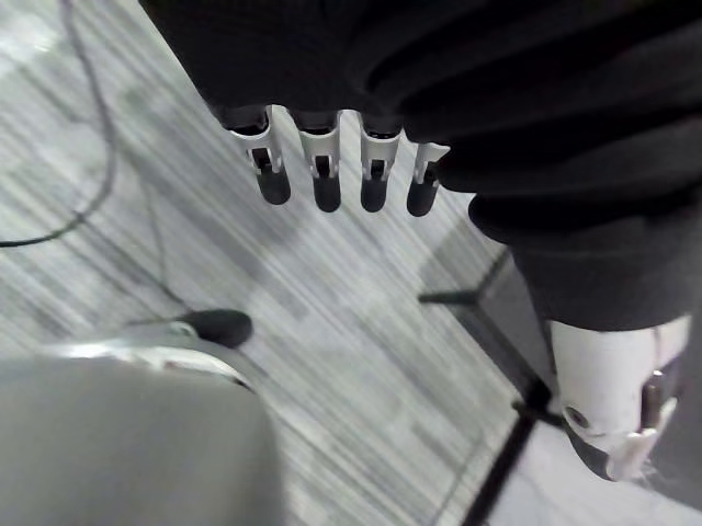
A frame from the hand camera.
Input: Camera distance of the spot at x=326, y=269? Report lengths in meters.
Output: Approximately 0.650 meters
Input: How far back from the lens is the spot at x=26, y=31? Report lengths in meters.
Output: Approximately 0.487 meters
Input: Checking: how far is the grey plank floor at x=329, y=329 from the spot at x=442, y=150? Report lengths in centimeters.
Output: Approximately 55.1 centimeters
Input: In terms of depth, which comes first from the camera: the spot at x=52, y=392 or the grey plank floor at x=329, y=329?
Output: The spot at x=52, y=392
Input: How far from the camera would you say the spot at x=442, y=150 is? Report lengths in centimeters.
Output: Approximately 12.9 centimeters
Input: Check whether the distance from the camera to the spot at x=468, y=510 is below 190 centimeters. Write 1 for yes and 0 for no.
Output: 1
